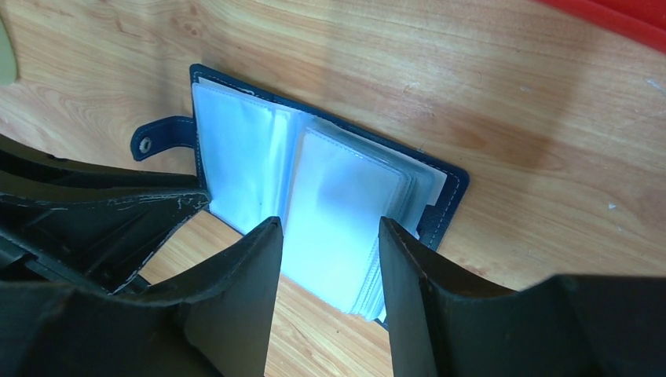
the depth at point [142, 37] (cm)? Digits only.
21.5
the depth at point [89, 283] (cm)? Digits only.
17.9
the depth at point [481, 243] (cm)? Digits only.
14.4
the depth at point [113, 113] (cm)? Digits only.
26.9
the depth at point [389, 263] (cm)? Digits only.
11.7
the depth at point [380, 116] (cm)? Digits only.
14.8
